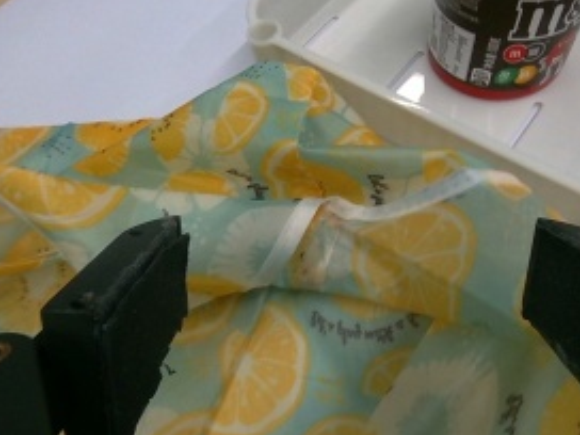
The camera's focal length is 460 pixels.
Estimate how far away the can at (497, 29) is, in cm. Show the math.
Real size ≈ 5.9 cm
Endpoints: (431, 29), (578, 29)
Size in pixels = 578 - 431 = 147 px
Depth = focal length * real size / size in pixels = 460 * 5.9 / 147 = 18.5 cm
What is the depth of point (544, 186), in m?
0.160
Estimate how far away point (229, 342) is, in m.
0.179
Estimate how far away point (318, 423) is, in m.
0.163
